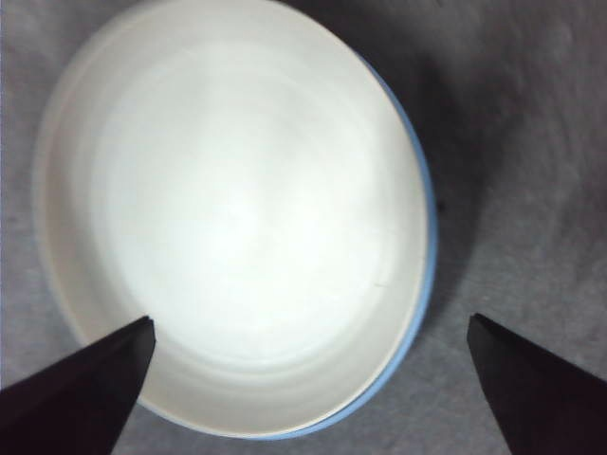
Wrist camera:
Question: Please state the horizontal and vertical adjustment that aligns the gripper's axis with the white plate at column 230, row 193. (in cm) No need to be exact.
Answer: 4 left, 1 up

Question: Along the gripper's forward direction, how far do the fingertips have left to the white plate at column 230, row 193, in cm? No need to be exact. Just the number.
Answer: 11

